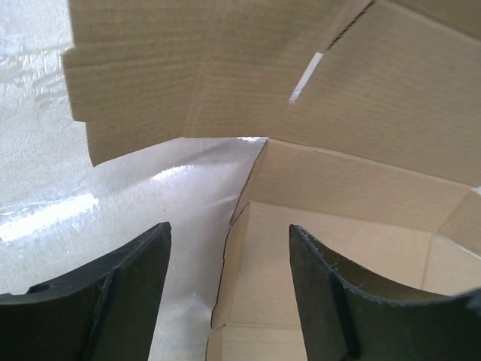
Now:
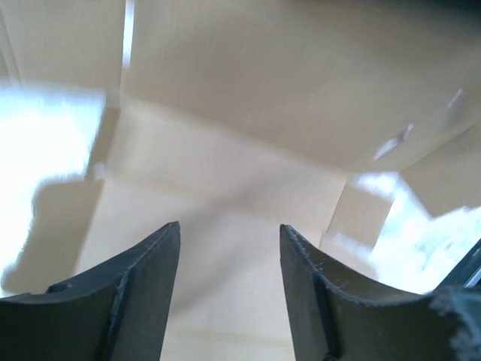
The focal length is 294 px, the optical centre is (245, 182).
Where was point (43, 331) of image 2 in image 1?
on the gripper
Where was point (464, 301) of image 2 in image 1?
on the gripper
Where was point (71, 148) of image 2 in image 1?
hidden
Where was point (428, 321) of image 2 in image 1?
on the gripper
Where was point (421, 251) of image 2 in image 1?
out of view
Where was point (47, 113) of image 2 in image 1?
hidden
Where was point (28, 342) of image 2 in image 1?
on the gripper
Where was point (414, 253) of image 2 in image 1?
out of view
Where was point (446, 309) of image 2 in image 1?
on the gripper
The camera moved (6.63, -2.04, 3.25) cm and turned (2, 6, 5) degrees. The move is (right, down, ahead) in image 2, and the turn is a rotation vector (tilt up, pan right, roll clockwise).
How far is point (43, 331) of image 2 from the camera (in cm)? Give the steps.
Same point in image 1: it moves with the camera, so can't triangulate
Depth by eye ≈ 4.9 cm
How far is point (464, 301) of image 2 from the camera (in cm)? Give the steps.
Same point in image 1: it moves with the camera, so can't triangulate
Depth by eye ≈ 3.3 cm
